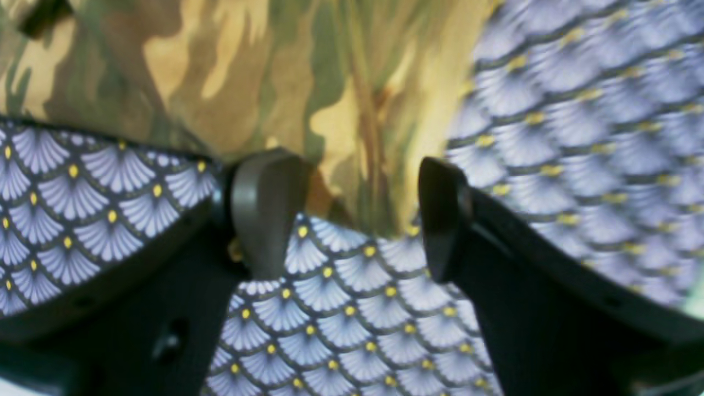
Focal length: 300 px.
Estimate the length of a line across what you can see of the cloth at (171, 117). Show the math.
Actual size ≈ 20.3 cm
Opposite edges: (22, 117), (450, 117)
Apparent size = 450 - 22 = 428 px
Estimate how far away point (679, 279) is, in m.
0.183
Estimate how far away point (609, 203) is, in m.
0.168
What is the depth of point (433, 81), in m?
0.146
